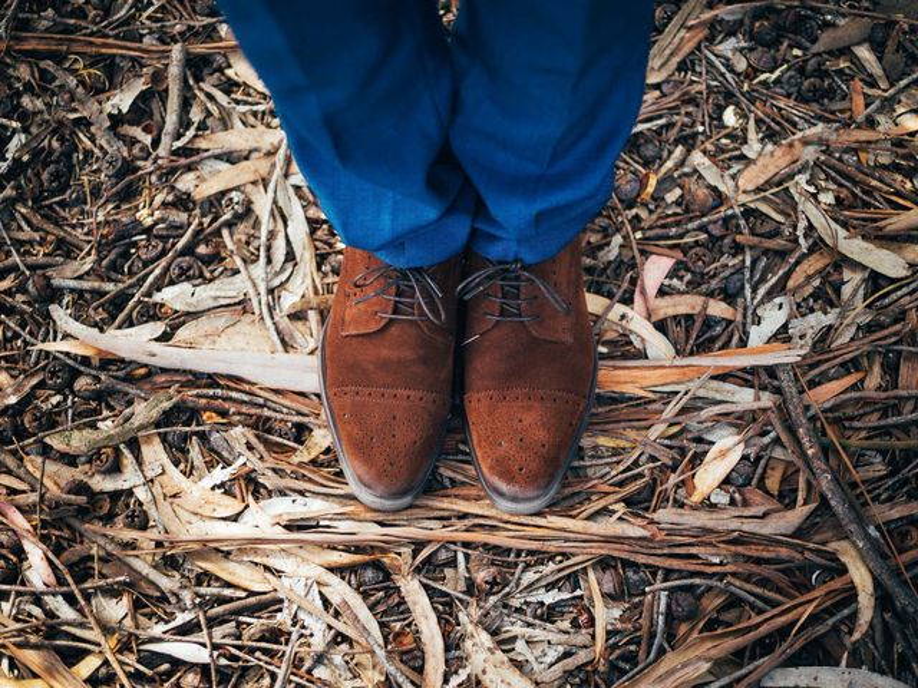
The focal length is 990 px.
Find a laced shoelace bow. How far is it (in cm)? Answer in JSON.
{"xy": [509, 291], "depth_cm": 79.3}
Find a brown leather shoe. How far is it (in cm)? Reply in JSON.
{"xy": [525, 374], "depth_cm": 78.9}
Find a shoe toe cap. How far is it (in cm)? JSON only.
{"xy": [522, 442], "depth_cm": 77.4}
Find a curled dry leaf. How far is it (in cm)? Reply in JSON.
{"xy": [202, 360], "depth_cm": 84.2}
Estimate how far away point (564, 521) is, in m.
0.789
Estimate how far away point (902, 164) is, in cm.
90.4
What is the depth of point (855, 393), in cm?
81.5
